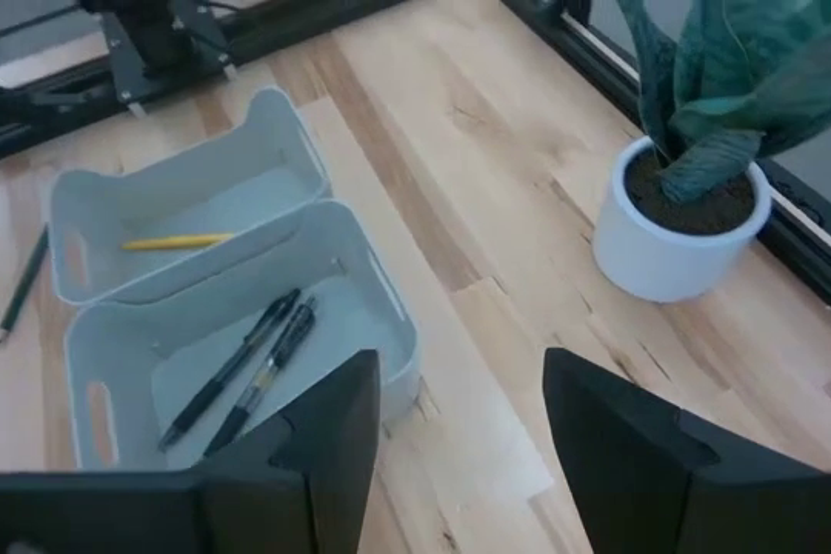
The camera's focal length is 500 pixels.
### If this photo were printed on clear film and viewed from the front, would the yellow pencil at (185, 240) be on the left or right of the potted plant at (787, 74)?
left

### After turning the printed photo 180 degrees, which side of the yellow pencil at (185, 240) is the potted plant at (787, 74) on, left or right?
left

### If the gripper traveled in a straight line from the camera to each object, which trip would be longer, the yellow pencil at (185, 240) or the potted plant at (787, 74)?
the yellow pencil

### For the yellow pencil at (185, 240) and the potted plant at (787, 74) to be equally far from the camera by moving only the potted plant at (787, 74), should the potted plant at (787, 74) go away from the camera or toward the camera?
away from the camera

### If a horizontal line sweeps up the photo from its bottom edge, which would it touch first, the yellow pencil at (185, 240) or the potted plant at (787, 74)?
the yellow pencil

